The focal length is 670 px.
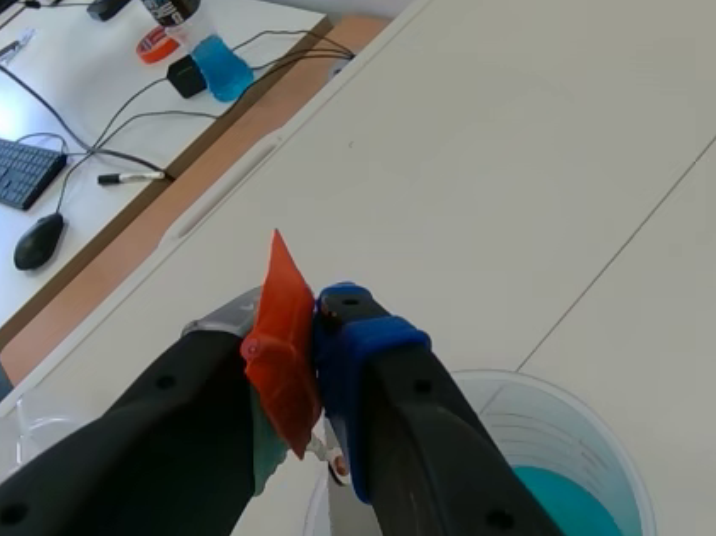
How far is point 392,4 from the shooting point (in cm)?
91.9

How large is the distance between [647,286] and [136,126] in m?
0.937

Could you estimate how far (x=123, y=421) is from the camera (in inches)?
3.18

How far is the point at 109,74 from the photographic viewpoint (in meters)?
1.242

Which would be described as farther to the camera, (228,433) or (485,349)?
(485,349)

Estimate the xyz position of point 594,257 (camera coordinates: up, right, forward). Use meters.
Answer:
(0.005, 0.114, 0.317)

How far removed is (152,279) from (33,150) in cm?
85.3

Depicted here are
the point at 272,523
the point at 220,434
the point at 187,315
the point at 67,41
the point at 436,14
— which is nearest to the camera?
the point at 220,434

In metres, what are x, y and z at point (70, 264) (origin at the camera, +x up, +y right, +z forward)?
(0.004, -0.391, 0.916)

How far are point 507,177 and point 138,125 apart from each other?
837 mm

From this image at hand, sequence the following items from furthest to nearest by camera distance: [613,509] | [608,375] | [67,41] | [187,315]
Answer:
[67,41] → [187,315] → [608,375] → [613,509]

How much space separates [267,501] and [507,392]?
6.08 inches

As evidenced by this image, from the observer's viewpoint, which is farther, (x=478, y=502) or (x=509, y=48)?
(x=509, y=48)

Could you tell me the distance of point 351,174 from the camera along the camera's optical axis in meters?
0.427

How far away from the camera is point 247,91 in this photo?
0.967 meters

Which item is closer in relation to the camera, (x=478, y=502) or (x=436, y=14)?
(x=478, y=502)

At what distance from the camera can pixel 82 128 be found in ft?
3.777

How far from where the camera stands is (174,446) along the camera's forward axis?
84 millimetres

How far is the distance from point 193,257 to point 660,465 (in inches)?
12.09

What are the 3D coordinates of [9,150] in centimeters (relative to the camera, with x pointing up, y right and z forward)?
(20.8, -62.1, 120.4)

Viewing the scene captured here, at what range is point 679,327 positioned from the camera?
0.913 feet

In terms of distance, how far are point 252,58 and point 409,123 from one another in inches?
26.57

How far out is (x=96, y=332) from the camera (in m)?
0.436
